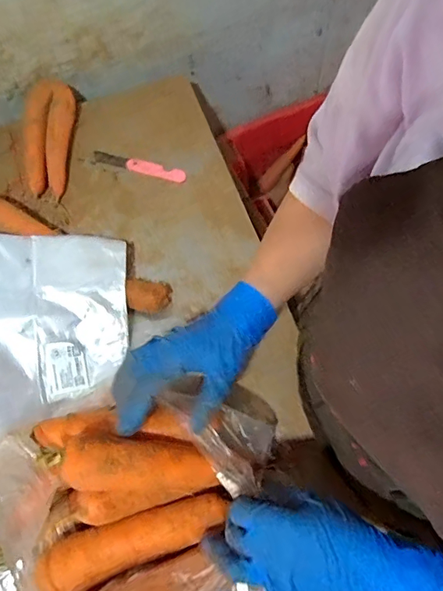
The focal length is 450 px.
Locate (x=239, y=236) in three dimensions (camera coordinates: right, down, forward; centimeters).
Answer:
(2.3, -7.8, 59.6)

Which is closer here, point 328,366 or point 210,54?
point 328,366

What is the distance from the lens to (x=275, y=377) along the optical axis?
1.665 feet

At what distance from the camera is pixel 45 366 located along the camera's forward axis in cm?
51.8

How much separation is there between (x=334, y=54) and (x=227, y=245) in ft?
1.732

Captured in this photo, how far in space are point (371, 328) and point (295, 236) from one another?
20.1cm

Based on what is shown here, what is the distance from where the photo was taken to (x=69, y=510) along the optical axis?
40.9 centimetres

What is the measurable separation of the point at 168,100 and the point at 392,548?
653 mm

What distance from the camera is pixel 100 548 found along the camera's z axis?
1.328ft

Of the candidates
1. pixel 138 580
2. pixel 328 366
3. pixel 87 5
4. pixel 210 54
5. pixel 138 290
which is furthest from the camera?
pixel 210 54

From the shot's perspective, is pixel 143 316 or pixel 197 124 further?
pixel 197 124

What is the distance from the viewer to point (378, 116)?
0.270 metres

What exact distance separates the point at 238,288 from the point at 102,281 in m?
0.193

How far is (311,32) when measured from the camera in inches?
31.91

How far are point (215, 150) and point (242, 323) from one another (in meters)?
0.334

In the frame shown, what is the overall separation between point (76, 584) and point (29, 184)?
1.635ft

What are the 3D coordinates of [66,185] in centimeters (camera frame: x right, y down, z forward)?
(-22.2, -15.8, 64.8)

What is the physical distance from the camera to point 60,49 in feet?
2.142

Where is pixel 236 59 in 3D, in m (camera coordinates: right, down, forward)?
(0.027, -0.412, 0.790)

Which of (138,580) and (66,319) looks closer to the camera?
(138,580)

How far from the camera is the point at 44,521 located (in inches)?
16.36

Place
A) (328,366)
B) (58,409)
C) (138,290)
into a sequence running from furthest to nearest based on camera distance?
(138,290), (58,409), (328,366)

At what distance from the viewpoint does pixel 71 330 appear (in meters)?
0.531
